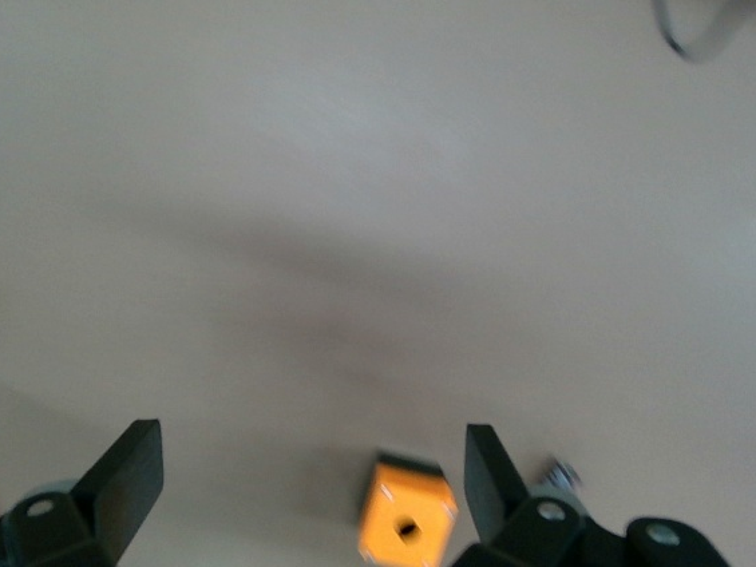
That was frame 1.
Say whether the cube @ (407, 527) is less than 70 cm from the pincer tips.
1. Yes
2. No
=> 1. Yes
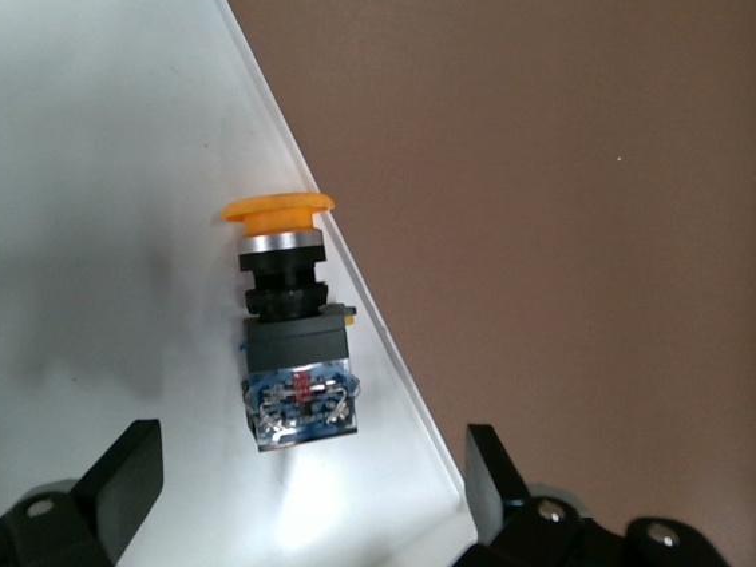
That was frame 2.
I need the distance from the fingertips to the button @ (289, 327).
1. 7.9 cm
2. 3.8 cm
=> 2. 3.8 cm
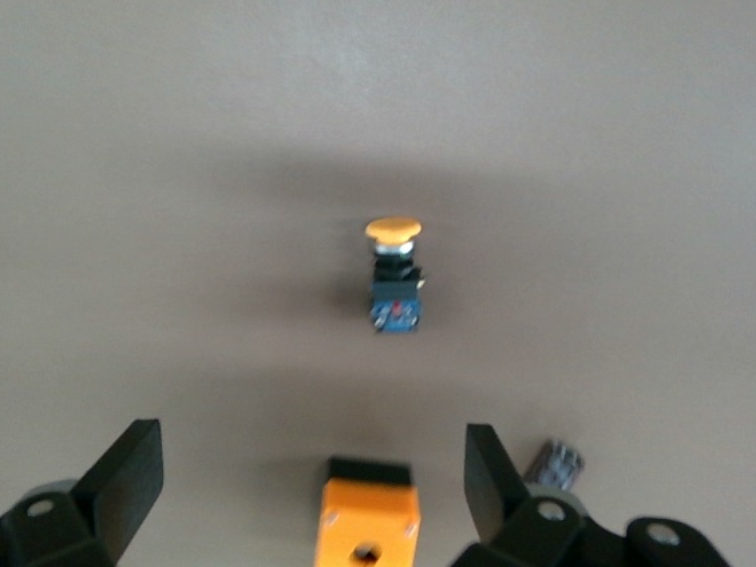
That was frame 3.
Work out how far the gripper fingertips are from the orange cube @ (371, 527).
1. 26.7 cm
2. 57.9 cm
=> 1. 26.7 cm
